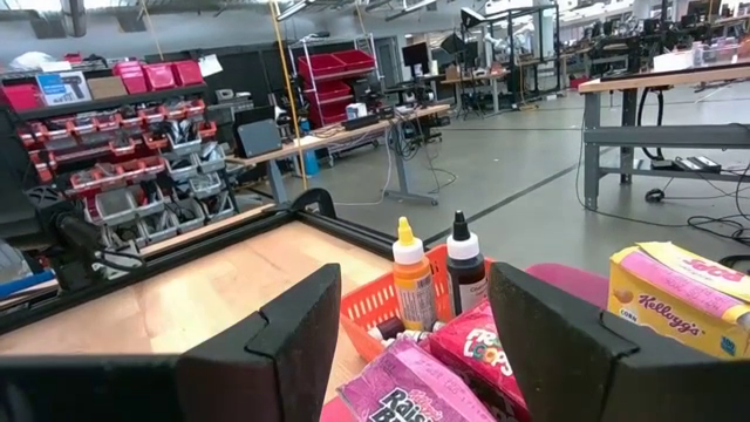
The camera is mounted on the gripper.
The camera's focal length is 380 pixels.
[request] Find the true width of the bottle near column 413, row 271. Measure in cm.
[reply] 3.3
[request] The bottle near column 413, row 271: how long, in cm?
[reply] 10.8
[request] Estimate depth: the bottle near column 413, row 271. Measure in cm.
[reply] 33.5
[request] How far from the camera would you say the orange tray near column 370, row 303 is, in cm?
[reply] 36.6
